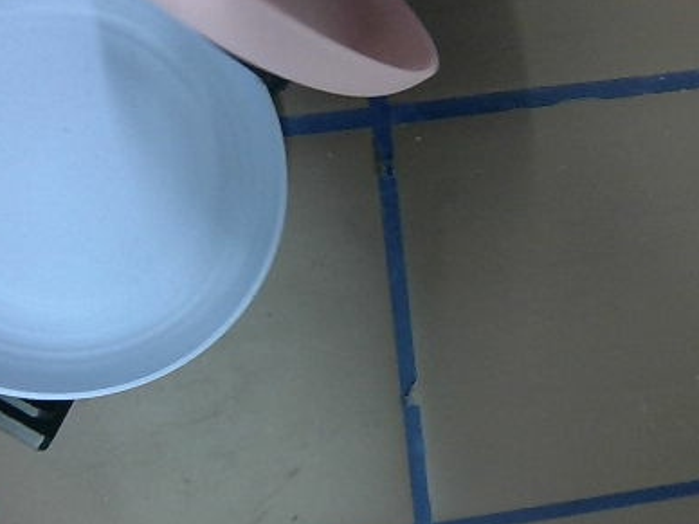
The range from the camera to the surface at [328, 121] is 40.5 cm.
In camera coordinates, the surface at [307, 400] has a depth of 42.9 cm.
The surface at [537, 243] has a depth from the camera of 43.8 cm.
